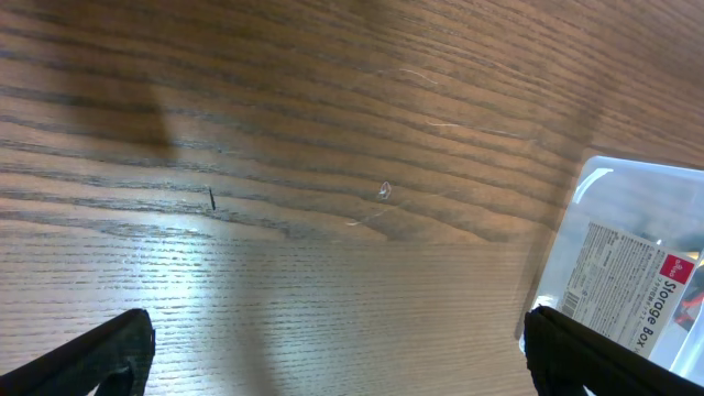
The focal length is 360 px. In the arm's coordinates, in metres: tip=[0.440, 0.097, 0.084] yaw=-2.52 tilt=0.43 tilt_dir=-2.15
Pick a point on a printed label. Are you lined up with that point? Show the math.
Printed label: pixel (629, 278)
Going straight down, the gripper lands at: (277, 212)
Offset right in the picture ≈ 0.192 m
Offset up in the picture ≈ -0.046 m
Picture right, in the arm's axes = (cos(yaw), sin(yaw)) = (cos(-2.52), sin(-2.52)) = (-0.813, -0.582)
Picture up, in the arm's axes = (-sin(yaw), cos(yaw)) = (0.582, -0.813)
Move = offset right × picture right + offset up × picture up = 0.192 × (-0.813, -0.582) + (-0.046) × (0.582, -0.813) = (-0.183, -0.074) m
New position = tip + move = (0.440, 0.097) + (-0.183, -0.074) = (0.257, 0.023) m
Length of the move = √((-0.183)² + (-0.074)²) = 0.197 m
Lined up (within 0.02 m)? 0.197 ≥ 0.02, so no
